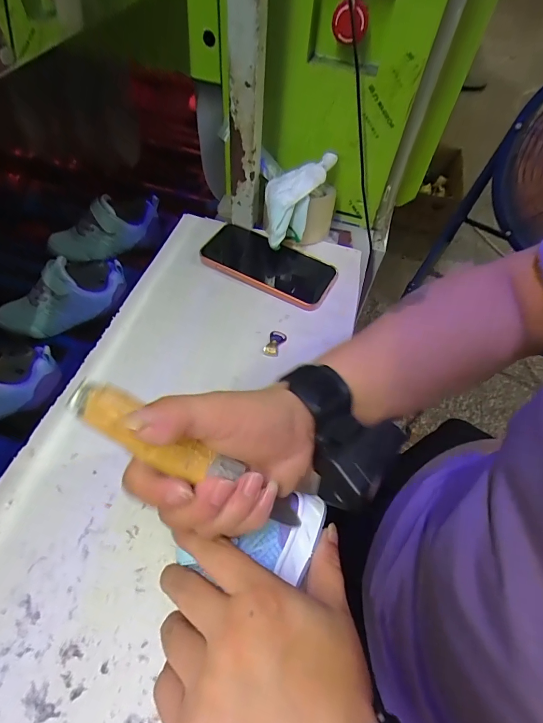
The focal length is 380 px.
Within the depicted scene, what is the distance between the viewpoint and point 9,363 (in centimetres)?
38.9

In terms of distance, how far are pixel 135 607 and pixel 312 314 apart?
1.071 ft

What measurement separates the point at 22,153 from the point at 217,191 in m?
0.36

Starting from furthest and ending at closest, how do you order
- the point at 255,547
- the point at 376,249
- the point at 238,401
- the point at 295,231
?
1. the point at 376,249
2. the point at 295,231
3. the point at 255,547
4. the point at 238,401

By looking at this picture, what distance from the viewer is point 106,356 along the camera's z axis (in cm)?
39.4

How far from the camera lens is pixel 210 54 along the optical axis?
0.44 meters

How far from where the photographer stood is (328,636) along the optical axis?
0.20 metres

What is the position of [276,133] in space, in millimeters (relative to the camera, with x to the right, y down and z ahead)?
(6, -311, 517)

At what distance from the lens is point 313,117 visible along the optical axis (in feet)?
1.54

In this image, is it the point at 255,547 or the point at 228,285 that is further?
the point at 228,285

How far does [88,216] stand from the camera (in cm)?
53.2

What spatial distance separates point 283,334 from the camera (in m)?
0.42

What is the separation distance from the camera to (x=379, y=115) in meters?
0.46

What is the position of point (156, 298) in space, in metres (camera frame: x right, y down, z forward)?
(-0.133, -0.073, 0.442)

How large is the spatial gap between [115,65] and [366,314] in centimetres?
130.8

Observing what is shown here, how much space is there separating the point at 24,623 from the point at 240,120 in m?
0.48

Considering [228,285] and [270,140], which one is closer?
[228,285]

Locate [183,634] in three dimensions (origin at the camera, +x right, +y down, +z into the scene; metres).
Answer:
(-0.049, 0.153, 0.213)

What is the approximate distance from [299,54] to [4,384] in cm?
46.1

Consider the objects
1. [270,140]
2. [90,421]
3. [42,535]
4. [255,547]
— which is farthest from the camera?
[270,140]

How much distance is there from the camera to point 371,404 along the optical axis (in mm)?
275

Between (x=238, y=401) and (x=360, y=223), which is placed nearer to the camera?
(x=238, y=401)

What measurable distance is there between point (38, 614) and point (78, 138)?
2.181ft
